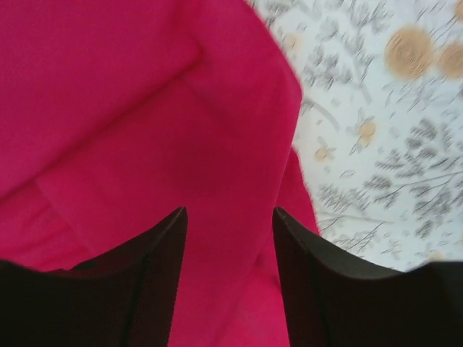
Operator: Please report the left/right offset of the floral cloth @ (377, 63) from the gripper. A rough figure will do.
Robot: 11 cm right
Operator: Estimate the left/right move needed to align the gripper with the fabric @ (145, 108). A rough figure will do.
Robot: 6 cm left
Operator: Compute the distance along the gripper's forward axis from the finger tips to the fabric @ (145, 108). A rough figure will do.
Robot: about 9 cm
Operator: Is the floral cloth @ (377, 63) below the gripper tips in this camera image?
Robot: no
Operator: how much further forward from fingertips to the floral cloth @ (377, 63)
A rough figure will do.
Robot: about 13 cm
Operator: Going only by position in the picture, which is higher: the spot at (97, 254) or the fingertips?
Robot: the fingertips
